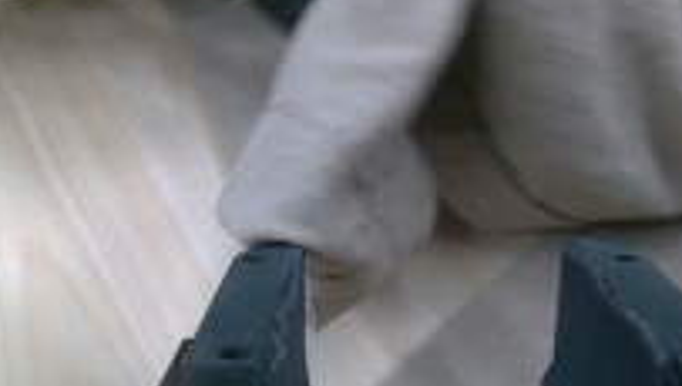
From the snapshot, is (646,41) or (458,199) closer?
(646,41)

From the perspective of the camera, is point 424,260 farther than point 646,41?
Yes

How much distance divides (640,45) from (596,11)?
1.4cm

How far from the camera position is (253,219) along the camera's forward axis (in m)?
0.115

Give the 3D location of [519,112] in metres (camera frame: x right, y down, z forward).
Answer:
(0.036, -0.016, 0.146)

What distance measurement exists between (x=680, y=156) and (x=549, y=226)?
0.033m

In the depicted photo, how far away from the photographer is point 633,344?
7.8 centimetres

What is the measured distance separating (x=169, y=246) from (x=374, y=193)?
80 mm

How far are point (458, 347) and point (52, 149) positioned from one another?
0.134 m

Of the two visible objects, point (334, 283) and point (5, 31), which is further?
point (5, 31)

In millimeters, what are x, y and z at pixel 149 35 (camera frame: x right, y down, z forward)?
(-62, -51, 245)

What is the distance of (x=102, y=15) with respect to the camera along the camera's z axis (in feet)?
0.840

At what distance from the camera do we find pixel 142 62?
23.7cm

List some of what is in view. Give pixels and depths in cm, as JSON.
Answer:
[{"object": "shorts", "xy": [670, 68], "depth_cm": 14.2}]

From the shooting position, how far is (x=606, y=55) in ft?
0.459

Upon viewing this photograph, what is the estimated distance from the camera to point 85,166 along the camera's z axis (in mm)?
213

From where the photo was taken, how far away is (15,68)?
0.246 metres

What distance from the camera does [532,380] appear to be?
151mm
